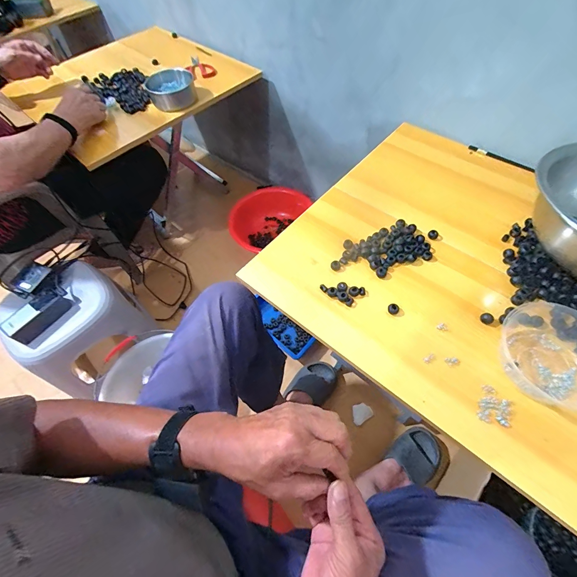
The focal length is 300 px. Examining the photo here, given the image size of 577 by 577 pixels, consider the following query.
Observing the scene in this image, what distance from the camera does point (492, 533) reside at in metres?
0.34

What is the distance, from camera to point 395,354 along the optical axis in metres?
0.46

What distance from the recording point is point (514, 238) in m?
0.54

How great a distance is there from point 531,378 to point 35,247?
1.10 m

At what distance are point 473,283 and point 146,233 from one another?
3.289 ft

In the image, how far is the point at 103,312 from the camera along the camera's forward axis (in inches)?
28.78

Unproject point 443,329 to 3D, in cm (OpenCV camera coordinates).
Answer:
(23.4, 6.2, 46.0)

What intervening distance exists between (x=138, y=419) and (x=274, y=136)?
1067 millimetres

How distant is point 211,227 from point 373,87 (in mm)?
752

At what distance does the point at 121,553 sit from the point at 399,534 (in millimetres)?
301

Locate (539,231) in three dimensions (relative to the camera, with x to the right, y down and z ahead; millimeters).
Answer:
(418, -94, 505)

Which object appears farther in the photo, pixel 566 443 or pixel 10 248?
pixel 10 248

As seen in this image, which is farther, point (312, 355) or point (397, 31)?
point (312, 355)

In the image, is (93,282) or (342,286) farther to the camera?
(93,282)

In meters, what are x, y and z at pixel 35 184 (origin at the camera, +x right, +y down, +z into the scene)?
(-0.565, -0.232, 0.677)

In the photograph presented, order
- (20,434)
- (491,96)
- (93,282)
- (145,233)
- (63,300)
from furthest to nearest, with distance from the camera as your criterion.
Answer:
1. (145,233)
2. (93,282)
3. (63,300)
4. (491,96)
5. (20,434)

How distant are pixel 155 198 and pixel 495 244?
0.95 m

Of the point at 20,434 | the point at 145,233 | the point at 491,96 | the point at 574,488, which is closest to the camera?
the point at 20,434

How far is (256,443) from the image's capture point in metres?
0.29

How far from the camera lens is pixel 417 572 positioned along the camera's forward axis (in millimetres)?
333

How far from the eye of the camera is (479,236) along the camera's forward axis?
553 millimetres

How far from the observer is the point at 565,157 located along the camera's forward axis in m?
0.47

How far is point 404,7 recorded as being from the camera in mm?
596
